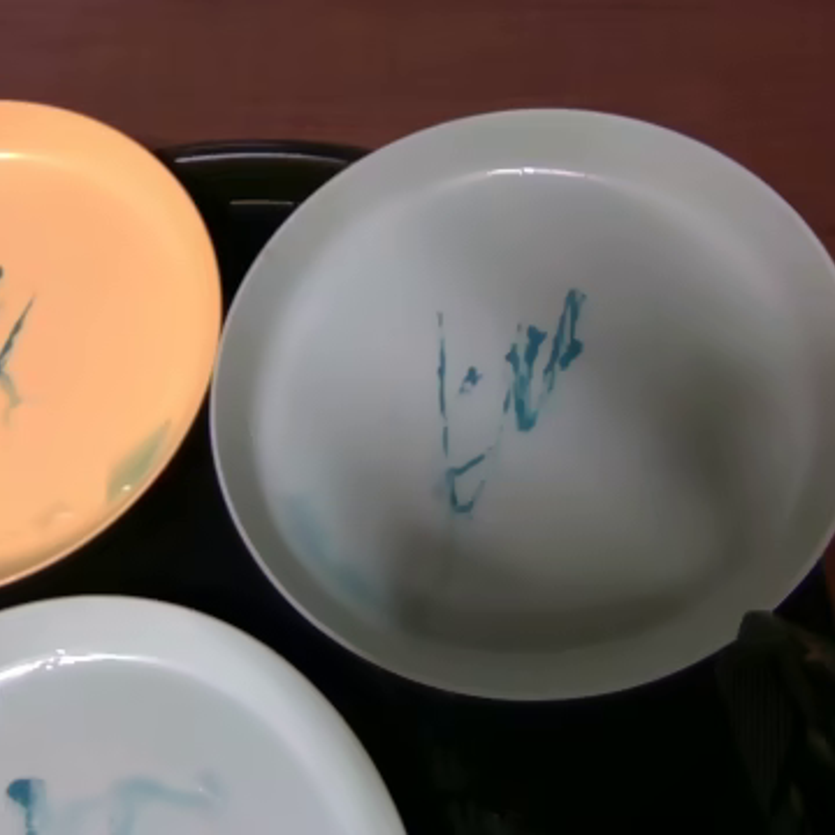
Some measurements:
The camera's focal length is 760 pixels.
For pointing at the black tray @ (613, 764), the required shift in the wrist image is down.
For the fingers to line up with the black tray @ (613, 764), the hand should shift 2.8 in to the right.
The left/right displacement of the white plate @ (532, 525) relative to the tool tip is 2.2 in to the right.
The along-axis distance from the fingertips to the white plate @ (532, 525) works out to 4.3 in.
Relative to the camera, the black tray @ (613, 764) sits at a depth of 7.7 in.
